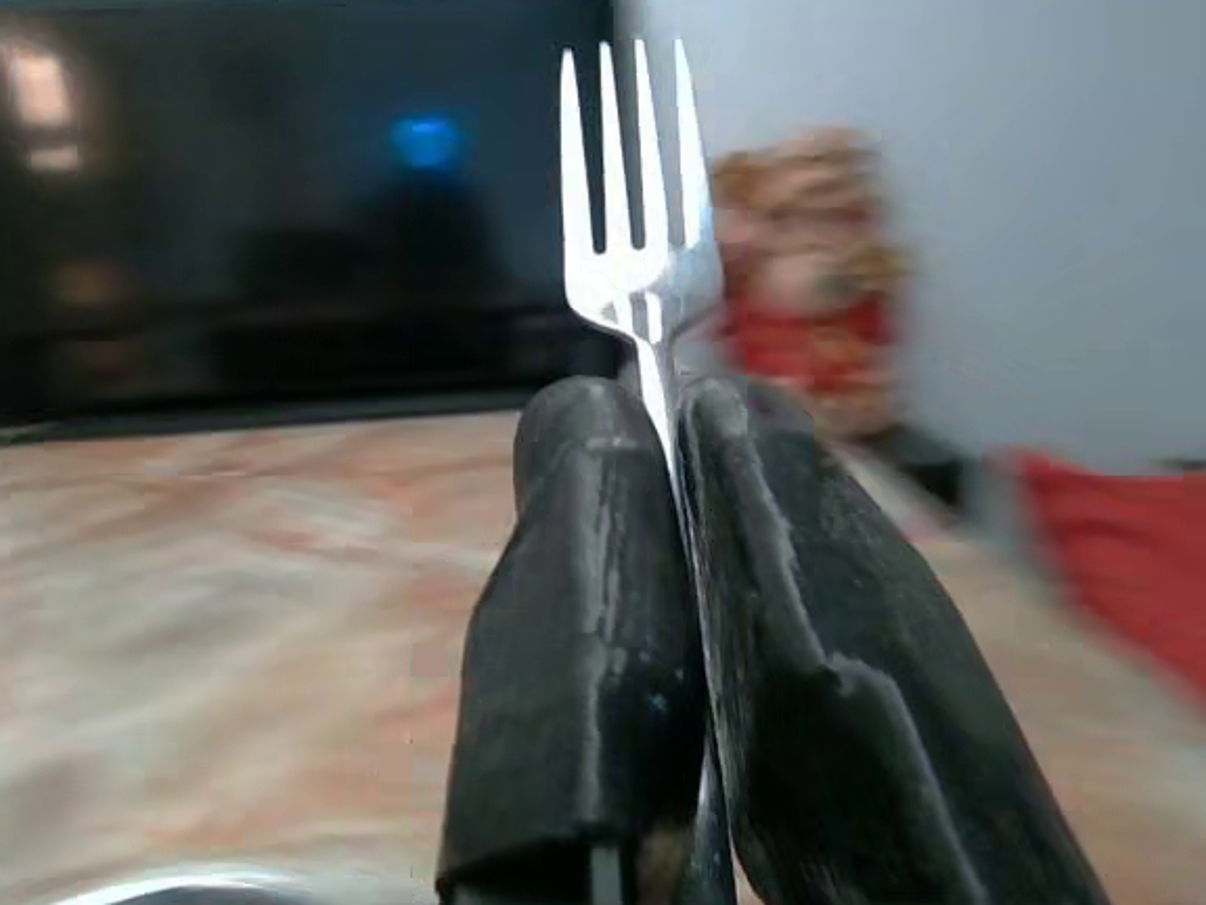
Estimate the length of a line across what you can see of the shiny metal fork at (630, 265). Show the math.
True size ≈ 2.1 cm
Edge pixels: (567, 268), (717, 261)
Size in pixels = √((717 − 567)² + (268 − 261)²) = 150 px
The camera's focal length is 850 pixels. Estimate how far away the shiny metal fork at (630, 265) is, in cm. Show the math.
Depth = focal length × true size ÷ size in pixels = 850 × 2.1 ÷ 150 = 11.9 cm
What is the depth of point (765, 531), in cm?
6.6
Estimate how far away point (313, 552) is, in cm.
60.6
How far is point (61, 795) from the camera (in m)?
0.364
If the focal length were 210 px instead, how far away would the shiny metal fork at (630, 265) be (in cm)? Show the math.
Depth = focal length × true size ÷ size in pixels = 210 × 2.1 ÷ 150 = 2.9 cm
